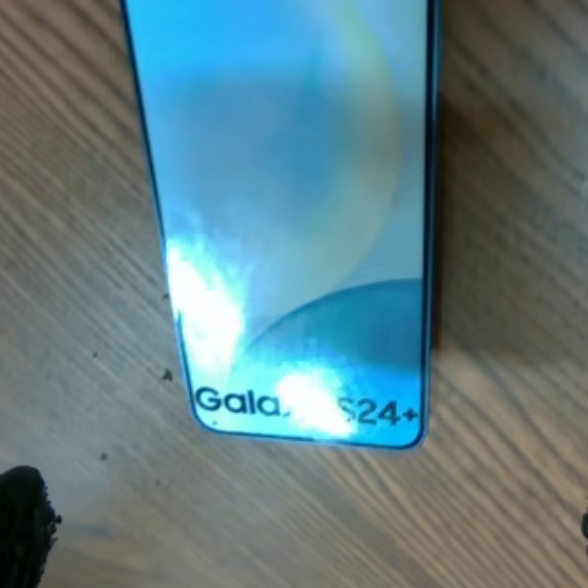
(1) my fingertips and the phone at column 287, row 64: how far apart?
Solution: Roughly 0.097 m.
